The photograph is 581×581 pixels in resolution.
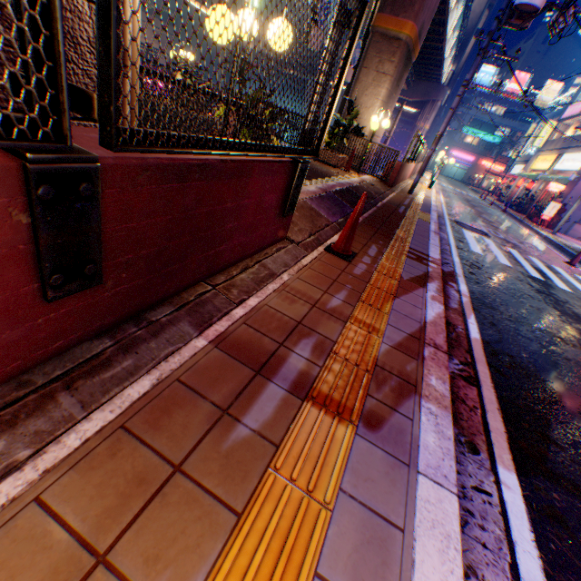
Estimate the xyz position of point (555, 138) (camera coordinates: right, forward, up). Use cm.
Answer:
(2696, 2959, 1549)

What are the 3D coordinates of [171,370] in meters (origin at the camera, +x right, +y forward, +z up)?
(-0.68, 1.65, -0.46)

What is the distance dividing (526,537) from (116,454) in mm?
2287

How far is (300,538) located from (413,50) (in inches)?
600

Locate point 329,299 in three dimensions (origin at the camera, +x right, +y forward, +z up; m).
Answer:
(0.39, 2.89, -0.09)

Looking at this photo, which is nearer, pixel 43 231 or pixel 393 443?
pixel 43 231

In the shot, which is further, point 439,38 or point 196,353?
point 439,38

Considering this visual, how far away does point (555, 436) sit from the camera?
252cm

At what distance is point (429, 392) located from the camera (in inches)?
85.4

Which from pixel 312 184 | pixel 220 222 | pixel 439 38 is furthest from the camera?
pixel 439 38

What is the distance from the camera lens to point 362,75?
36.4 ft

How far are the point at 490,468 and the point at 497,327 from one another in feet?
8.76

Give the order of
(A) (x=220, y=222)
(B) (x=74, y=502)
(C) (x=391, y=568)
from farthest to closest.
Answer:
(A) (x=220, y=222) > (C) (x=391, y=568) > (B) (x=74, y=502)

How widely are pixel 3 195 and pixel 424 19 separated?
581 inches

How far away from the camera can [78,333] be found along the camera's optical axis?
152 cm

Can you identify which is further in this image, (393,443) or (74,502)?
(393,443)

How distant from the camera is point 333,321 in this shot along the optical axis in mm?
2574

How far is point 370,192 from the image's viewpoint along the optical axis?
8.88 meters

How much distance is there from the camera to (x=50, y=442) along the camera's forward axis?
119cm

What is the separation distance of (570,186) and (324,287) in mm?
26863

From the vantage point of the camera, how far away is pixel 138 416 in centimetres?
139

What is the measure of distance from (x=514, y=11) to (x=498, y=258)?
819 cm

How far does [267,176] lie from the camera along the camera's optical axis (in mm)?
2539
